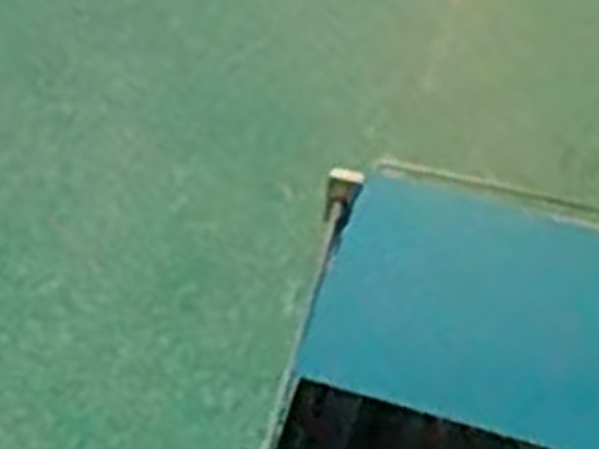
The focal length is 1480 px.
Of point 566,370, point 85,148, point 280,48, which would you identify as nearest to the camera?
point 566,370

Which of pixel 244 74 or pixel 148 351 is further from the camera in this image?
pixel 244 74

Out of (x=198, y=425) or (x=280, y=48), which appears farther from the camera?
(x=280, y=48)

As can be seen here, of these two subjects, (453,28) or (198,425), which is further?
(453,28)

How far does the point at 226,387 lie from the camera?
6.019 feet

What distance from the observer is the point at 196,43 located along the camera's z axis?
2.271 meters

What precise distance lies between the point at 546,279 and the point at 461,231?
115 mm

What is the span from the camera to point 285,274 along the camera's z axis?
6.303ft

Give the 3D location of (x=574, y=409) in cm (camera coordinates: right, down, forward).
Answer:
(30.8, 20.8, 165.1)

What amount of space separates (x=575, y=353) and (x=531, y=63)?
0.736 metres

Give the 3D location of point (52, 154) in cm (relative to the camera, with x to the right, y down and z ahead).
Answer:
(-33.9, -9.6, 203.4)

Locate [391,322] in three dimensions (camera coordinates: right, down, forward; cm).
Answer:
(10.7, 11.5, 172.9)

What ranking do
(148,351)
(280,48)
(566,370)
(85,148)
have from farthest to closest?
(280,48), (85,148), (148,351), (566,370)

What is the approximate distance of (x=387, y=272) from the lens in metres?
1.740

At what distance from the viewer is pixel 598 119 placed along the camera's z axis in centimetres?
223.5

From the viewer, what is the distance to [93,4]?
2295 millimetres

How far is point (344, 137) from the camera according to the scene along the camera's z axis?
212.0cm

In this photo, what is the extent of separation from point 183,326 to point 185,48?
0.543 meters

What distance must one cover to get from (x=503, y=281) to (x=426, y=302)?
93 mm

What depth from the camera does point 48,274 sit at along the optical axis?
1.921 metres

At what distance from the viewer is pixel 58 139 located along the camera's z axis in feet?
6.785

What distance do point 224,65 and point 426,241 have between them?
0.605m

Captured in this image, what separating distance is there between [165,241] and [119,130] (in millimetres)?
223
